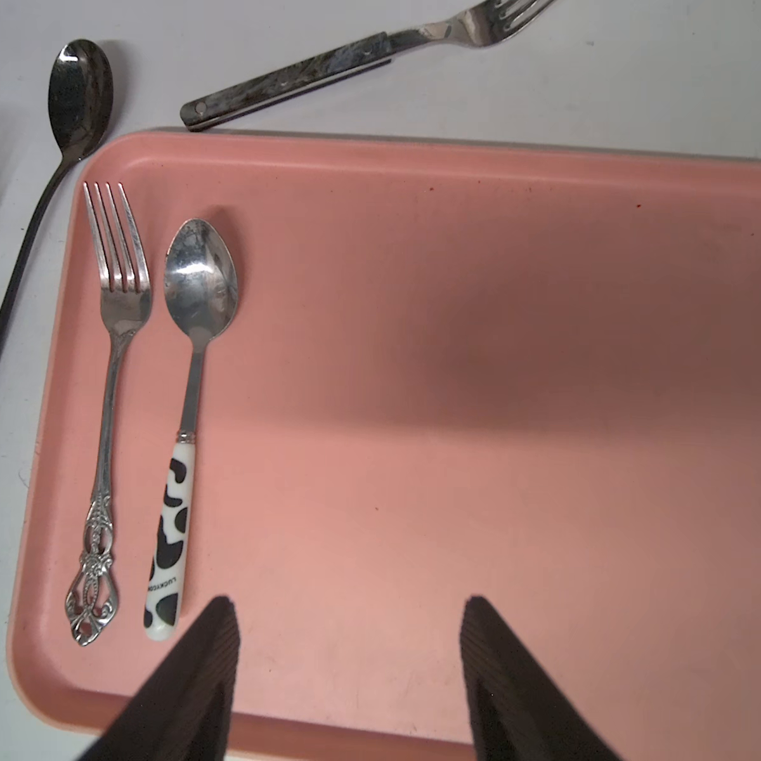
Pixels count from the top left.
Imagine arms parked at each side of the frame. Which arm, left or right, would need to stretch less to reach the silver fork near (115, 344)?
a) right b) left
b
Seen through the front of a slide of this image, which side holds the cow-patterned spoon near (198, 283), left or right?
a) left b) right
a
